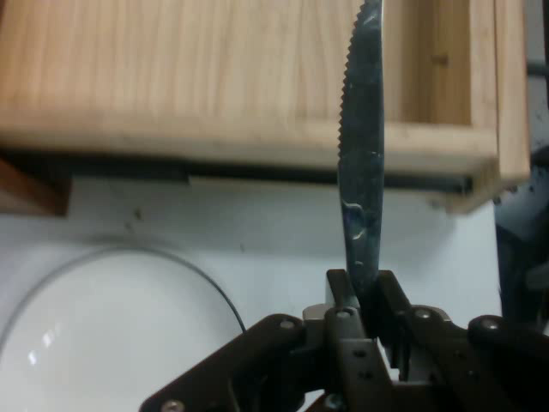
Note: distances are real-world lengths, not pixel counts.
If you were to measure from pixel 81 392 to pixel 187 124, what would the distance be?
0.676 feet

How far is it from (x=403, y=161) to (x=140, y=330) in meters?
0.22

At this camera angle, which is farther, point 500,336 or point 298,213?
point 298,213

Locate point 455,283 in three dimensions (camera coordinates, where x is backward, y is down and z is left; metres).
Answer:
(-0.373, 0.056, -0.129)

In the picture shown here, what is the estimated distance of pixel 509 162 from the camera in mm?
289

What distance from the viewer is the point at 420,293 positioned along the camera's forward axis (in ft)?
1.22

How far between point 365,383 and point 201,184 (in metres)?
0.31

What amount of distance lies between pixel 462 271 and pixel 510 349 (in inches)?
10.40

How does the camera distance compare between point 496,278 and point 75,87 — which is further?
point 75,87

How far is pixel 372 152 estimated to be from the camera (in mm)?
166

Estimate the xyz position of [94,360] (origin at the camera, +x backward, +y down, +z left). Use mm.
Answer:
(-367, 109, 126)

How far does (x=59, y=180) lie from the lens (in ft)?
1.27

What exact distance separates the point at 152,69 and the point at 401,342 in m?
0.35

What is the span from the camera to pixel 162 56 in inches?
16.80

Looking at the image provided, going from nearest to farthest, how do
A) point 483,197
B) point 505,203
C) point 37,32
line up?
point 483,197, point 37,32, point 505,203

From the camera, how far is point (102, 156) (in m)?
0.32

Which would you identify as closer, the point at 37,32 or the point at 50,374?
the point at 50,374

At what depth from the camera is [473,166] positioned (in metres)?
0.31

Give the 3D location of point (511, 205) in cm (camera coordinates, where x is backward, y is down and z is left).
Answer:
(-81.6, 0.0, -36.9)

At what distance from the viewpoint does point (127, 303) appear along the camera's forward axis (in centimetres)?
37.3

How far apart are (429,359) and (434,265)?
27.7cm

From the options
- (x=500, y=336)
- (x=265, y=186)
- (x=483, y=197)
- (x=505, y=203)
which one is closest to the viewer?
(x=500, y=336)

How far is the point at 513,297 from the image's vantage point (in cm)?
78.1
